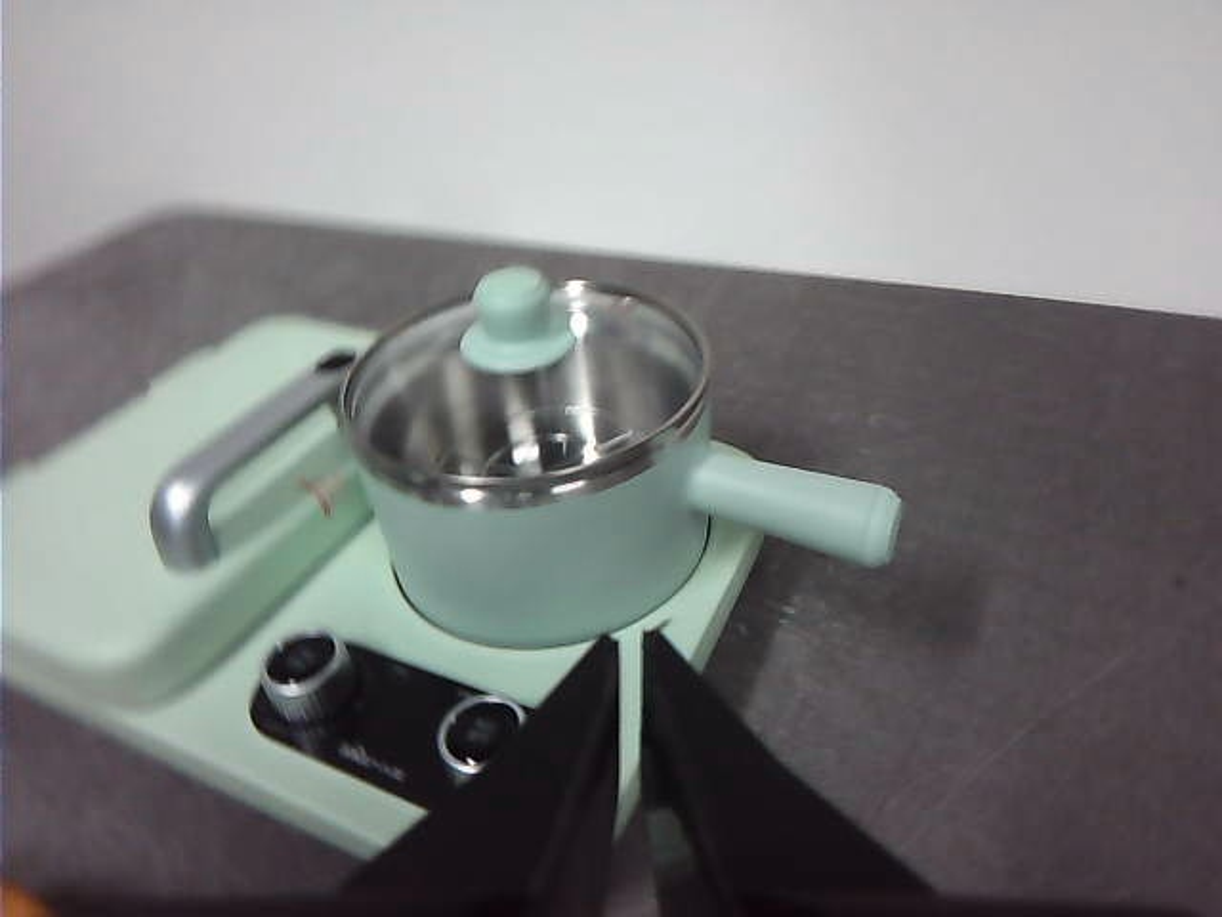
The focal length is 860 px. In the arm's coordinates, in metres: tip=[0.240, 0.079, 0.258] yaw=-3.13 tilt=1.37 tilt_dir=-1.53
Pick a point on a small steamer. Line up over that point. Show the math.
Small steamer: pixel (537, 526)
Going straight down, the gripper lands: below the picture
Gap right in the picture ≈ -0.045 m
Gap up in the picture ≈ 0.167 m
Picture right, in the arm's axes = (cos(yaw), sin(yaw)) = (cos(-3.13), sin(-3.13)) = (-1.000, -0.012)
Picture up, in the arm's axes = (-sin(yaw), cos(yaw)) = (0.012, -1.000)
Move = gap right × picture right + gap up × picture up = -0.045 × (-1.000, -0.012) + 0.167 × (0.012, -1.000) = (0.047, -0.166) m
Goal = tip + move = (0.240, 0.079) + (0.047, -0.166) = (0.287, -0.087) m
Distance to move = √(0.047² + (-0.166)²) = 0.173 m
Lined up before moving (within 0.02 m)? 0.173 ≥ 0.02, so no
